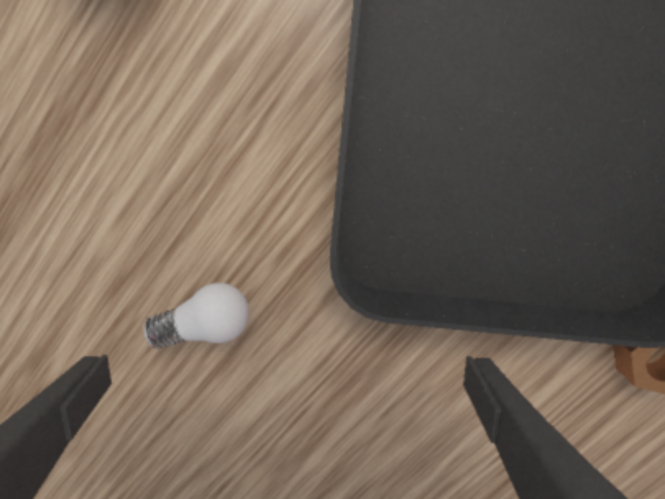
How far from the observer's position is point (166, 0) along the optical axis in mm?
207

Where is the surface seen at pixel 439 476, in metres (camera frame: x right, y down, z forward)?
(0.059, 0.127, 0.270)

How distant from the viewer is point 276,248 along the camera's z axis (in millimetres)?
236

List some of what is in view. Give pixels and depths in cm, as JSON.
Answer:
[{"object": "tray", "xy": [541, 140], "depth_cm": 21.8}, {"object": "bulb", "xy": [201, 319], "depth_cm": 21.7}]

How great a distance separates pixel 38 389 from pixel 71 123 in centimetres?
14.6

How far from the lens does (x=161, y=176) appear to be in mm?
227

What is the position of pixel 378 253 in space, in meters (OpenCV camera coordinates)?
(0.022, 0.002, 0.233)

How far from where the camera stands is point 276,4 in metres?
0.207

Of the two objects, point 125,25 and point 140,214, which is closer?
point 125,25

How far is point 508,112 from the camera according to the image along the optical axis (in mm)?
215

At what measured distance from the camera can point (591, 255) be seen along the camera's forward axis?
9.11 inches

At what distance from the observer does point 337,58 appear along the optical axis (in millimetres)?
212

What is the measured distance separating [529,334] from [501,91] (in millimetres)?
104

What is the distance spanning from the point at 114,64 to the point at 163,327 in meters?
0.121

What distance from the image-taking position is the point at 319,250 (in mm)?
236

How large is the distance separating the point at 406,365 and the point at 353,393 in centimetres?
3.2
